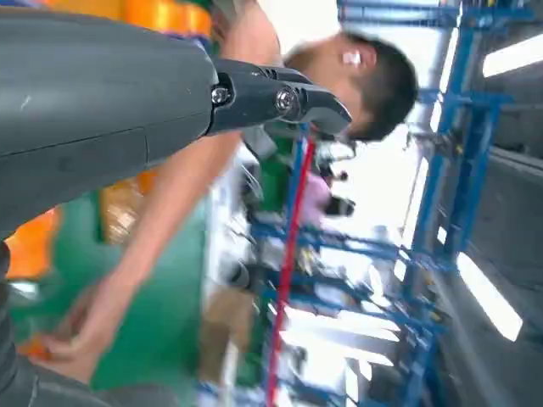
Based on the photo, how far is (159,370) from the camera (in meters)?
0.733

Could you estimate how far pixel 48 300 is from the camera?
41.0cm

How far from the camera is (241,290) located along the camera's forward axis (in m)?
1.137

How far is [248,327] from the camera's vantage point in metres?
0.991

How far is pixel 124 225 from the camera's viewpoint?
0.521 metres

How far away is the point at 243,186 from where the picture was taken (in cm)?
109.8

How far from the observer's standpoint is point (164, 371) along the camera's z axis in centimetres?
75.8
